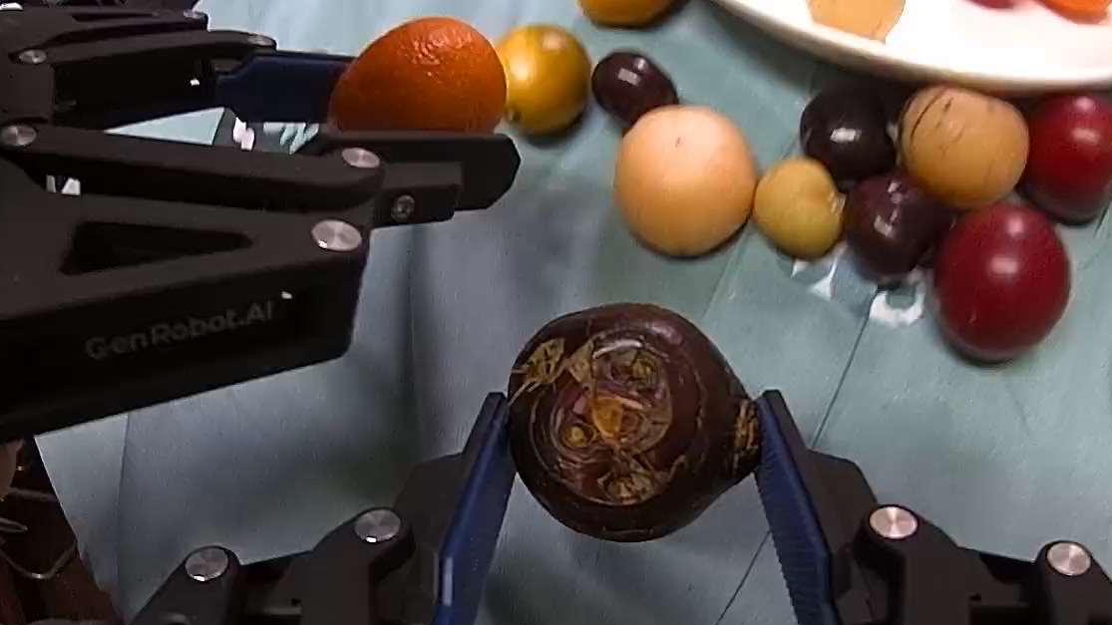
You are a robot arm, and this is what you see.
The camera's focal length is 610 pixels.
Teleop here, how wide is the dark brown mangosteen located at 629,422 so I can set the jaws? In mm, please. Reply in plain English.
Edge to edge, the dark brown mangosteen located at 629,422 spans 42 millimeters.
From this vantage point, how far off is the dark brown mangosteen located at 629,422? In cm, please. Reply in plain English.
The dark brown mangosteen located at 629,422 has a depth from the camera of 10 centimeters.
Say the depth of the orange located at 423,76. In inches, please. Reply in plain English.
The orange located at 423,76 is at a depth of 5 inches.
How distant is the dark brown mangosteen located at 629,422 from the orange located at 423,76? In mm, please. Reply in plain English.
distance from the orange located at 423,76 to the dark brown mangosteen located at 629,422 is roughly 84 millimeters
